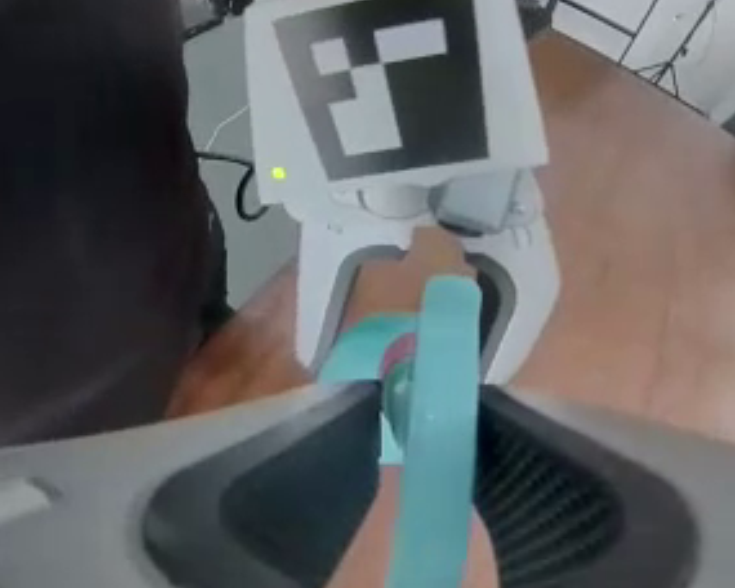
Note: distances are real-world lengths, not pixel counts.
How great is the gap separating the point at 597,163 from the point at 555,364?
30.9 centimetres

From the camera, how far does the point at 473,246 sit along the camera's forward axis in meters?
0.152

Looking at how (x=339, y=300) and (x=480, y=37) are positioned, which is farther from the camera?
(x=339, y=300)

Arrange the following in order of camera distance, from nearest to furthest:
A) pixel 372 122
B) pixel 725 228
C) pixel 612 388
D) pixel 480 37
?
pixel 480 37 < pixel 372 122 < pixel 612 388 < pixel 725 228

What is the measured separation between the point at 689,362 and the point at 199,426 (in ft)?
1.566

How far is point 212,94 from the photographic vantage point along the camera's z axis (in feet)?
4.718

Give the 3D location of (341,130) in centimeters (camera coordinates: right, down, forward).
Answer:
(-0.8, -4.2, 9.5)

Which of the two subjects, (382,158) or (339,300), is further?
(339,300)

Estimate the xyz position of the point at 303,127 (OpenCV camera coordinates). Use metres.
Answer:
(-0.018, -0.043, 0.096)

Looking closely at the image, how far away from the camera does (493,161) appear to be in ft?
0.319

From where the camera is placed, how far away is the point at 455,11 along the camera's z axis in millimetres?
68

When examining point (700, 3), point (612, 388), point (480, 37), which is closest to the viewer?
point (480, 37)

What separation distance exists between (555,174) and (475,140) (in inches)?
16.97

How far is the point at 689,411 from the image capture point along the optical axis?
1.093 feet

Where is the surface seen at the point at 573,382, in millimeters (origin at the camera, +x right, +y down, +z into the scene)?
(192, 93, 345)

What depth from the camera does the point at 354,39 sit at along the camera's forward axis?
0.249ft

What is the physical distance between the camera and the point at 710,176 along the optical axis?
477 mm

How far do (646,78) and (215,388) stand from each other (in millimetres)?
2231

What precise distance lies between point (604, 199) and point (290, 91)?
48.6 cm

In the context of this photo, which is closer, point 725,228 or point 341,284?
point 341,284

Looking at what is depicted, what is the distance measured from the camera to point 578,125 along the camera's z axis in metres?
0.494

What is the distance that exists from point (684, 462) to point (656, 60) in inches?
87.69

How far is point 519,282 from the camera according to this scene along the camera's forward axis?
0.521ft
